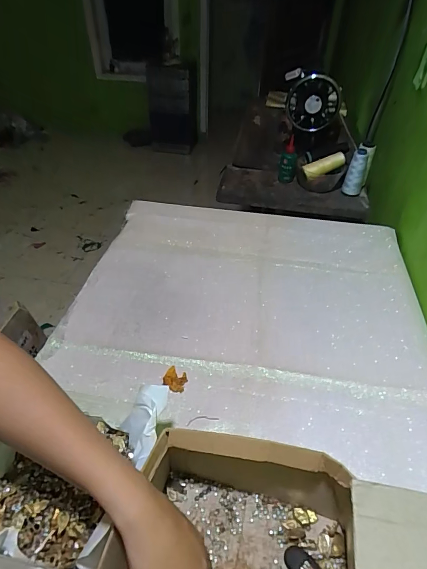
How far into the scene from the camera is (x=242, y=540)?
372mm

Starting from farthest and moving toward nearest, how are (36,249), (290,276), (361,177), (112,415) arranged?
(36,249) > (361,177) > (290,276) > (112,415)

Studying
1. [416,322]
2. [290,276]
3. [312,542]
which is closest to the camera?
[312,542]

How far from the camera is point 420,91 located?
0.749 m

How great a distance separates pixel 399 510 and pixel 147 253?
59.4cm

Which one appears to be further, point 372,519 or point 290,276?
point 290,276

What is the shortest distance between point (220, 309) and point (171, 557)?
0.389 m

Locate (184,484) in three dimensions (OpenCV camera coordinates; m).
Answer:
(-0.034, 0.232, 0.410)

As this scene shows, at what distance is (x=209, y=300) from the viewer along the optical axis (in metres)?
0.640

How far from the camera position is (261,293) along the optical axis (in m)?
0.644

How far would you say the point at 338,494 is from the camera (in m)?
0.361

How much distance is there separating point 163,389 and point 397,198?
70.8 centimetres

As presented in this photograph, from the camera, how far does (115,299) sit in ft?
2.099

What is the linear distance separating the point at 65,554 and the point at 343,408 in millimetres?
360

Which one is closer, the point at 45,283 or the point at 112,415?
the point at 112,415

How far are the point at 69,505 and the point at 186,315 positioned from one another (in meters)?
0.325

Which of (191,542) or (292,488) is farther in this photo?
(292,488)

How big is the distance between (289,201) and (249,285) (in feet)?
1.085

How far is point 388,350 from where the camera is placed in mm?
557

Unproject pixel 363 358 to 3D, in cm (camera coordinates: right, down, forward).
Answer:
(23.1, 11.4, 54.6)

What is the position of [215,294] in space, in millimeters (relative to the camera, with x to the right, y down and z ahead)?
(4, 18, 651)

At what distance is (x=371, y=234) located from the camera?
749 millimetres

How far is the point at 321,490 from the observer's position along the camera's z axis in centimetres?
36.7
